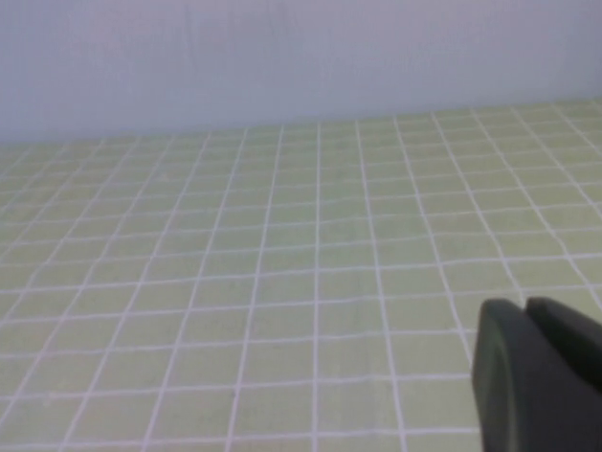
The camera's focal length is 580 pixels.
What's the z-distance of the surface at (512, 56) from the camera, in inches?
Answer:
29.4
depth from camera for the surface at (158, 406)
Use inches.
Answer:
15.9
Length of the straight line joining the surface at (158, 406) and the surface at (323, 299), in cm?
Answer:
16.0
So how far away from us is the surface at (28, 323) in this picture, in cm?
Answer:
49.0
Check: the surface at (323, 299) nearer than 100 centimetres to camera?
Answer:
Yep.
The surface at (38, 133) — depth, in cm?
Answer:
81.2
